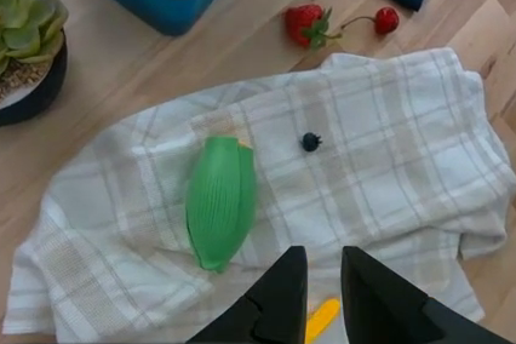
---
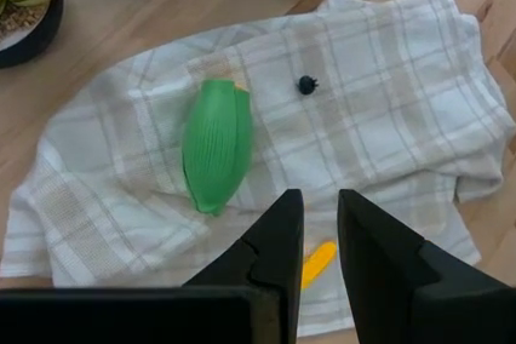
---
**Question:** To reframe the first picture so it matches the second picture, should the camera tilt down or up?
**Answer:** down

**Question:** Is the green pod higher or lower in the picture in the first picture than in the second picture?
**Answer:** lower

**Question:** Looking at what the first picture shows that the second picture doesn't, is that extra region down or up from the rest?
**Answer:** up

